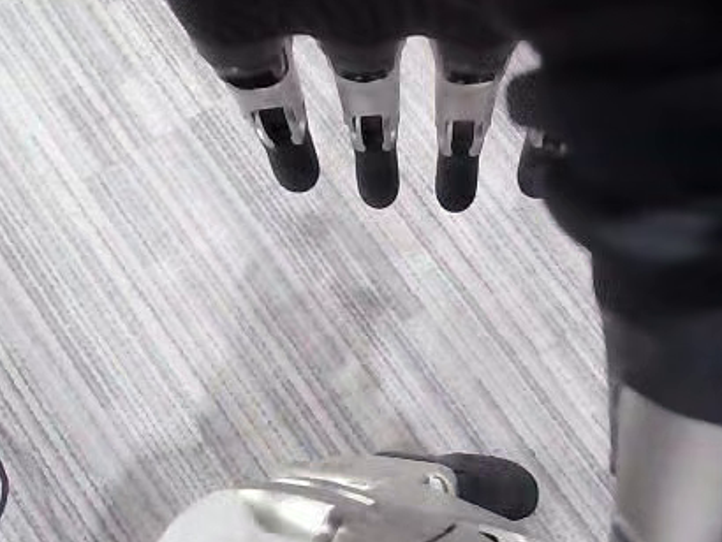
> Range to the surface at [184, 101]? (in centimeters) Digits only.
66.9
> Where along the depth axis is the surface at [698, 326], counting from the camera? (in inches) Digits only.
2.5
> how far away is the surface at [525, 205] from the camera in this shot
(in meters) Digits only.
0.608
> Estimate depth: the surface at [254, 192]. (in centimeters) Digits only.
63.5
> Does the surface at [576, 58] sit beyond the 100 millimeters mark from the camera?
No
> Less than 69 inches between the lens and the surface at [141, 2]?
Yes
